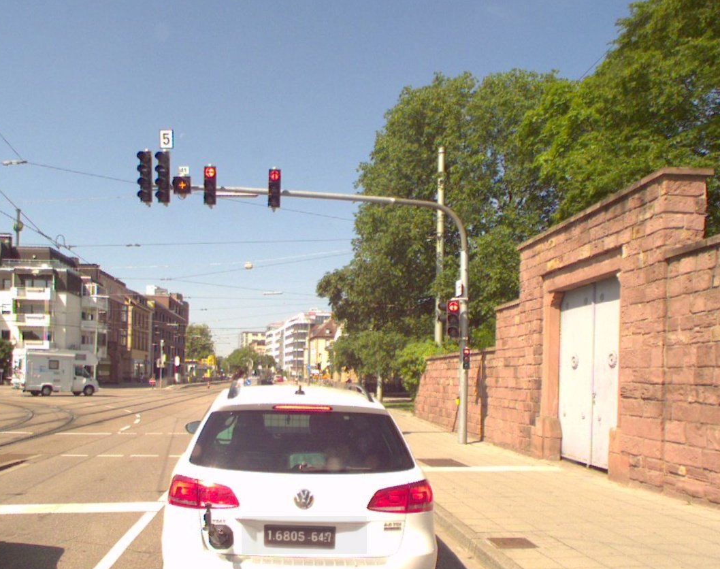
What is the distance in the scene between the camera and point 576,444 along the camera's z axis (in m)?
11.1

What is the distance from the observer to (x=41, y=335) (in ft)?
236

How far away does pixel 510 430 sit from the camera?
1351 cm

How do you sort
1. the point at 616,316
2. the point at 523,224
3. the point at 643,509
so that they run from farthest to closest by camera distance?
the point at 523,224 → the point at 616,316 → the point at 643,509

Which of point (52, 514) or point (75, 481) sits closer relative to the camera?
point (52, 514)

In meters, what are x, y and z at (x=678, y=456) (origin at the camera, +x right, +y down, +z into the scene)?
(3.61, 1.99, 7.98)

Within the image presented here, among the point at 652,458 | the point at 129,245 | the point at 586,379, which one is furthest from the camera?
the point at 129,245

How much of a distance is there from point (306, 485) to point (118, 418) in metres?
20.1

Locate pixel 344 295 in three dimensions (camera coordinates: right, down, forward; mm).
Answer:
(-864, 521, 29688)

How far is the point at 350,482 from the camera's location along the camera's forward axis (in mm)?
3652

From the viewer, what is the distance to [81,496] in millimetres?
7466

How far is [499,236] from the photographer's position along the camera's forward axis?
20.9 metres

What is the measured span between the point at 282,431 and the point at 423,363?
59.3ft

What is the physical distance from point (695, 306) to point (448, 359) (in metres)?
11.2

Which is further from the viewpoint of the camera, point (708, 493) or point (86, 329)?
point (86, 329)

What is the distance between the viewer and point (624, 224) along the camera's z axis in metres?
9.57

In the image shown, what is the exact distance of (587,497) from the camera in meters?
7.78

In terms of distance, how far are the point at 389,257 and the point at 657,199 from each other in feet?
54.5

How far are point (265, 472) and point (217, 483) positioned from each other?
1.03 ft

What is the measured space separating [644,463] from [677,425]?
0.77 m

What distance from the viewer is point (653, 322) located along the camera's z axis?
865 centimetres

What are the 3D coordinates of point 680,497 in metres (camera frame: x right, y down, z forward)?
(3.59, 2.42, 7.82)

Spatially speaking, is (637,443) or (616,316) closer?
(637,443)
